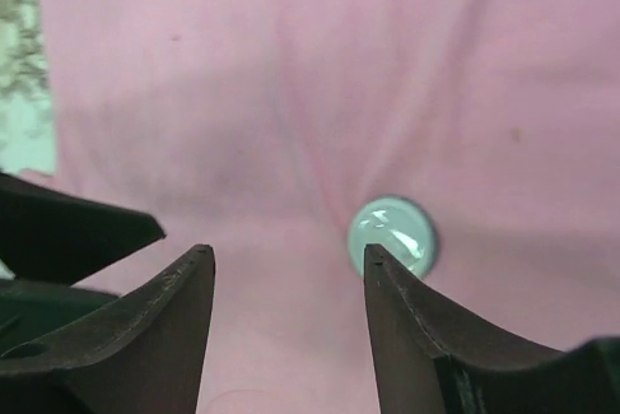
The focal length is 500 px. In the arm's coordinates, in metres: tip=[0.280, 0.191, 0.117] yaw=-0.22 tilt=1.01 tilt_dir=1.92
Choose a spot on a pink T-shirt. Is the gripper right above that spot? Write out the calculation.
Pink T-shirt: at (276, 55)
Going straight down, the gripper lands at: (428, 222)
Error right in the picture: about -0.086 m
Error up in the picture: about 0.081 m
Picture right, in the arm's axes = (cos(yaw), sin(yaw)) = (cos(-0.22), sin(-0.22)) = (0.976, -0.218)
Picture up, in the arm's axes = (-sin(yaw), cos(yaw)) = (0.218, 0.976)
Move = error right * picture right + error up * picture up = -0.086 * (0.976, -0.218) + 0.081 * (0.218, 0.976) = (-0.066, 0.098) m
Target = tip + move = (0.280, 0.191) + (-0.066, 0.098) = (0.214, 0.289) m
Length of the move = sqrt((-0.066)^2 + 0.098^2) = 0.118 m
Lined up (within 0.02 m)? 0.118 >= 0.02, so no
